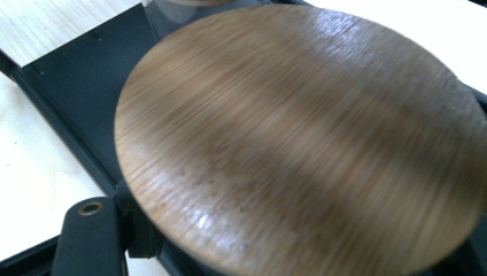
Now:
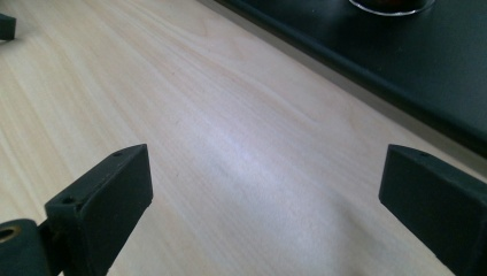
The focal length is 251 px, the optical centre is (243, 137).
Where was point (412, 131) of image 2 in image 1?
out of view
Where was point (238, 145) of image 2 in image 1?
out of view
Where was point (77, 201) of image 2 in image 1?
on the gripper
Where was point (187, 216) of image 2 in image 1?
out of view
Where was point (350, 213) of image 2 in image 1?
out of view
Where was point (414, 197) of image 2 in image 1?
on the gripper
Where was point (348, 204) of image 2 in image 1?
out of view
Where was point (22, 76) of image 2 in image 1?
out of view
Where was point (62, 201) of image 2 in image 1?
on the gripper
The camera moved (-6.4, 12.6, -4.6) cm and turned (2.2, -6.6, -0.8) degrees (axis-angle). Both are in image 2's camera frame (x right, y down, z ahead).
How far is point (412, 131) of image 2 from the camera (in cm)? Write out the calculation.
Match in image 1: out of view, so can't triangulate
Depth by eye ≈ 13.8 cm
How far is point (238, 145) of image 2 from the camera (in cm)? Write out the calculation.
Match in image 1: out of view, so can't triangulate
Depth by eye ≈ 14.3 cm
